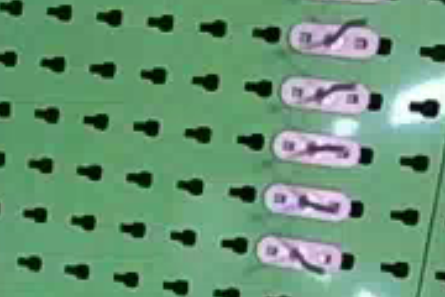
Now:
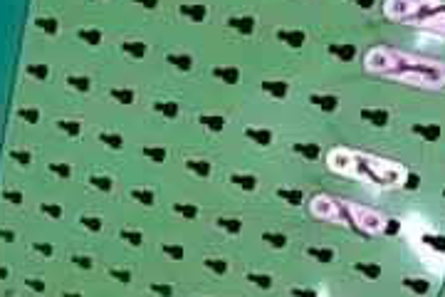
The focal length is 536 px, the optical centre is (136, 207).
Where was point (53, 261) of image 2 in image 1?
out of view
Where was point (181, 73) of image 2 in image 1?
[82, 285]
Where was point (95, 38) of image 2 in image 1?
out of view
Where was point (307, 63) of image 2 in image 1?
[203, 262]
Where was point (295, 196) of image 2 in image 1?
out of view
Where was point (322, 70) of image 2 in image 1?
[219, 267]
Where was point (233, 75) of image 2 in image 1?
[135, 279]
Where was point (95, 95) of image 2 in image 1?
out of view
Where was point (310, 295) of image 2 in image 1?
out of view
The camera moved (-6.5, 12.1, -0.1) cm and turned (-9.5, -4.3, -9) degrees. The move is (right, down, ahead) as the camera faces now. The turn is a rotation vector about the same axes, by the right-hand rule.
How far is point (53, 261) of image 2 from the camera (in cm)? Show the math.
Match in image 1: out of view, so can't triangulate
Estimated depth ≈ 65.8 cm
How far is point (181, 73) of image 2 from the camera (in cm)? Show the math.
Match in image 1: (82, 285)
Lens distortion: small
Without the rotation = (82, 285) rotated by (9.5, 4.3, 9) degrees = (118, 190)
Parallax in y = 190 - 73 = 117 px
Pixels from centre = 190 - 207 = -17 px
Depth = (focal length · move down - pixels from centre · move ahead) / parallax = (536 · 12.1 - (-17) · (-0.1)) / 117 = (6485.6 - 1.7) / 117 = 6483.9 / 117 = 55.4 cm
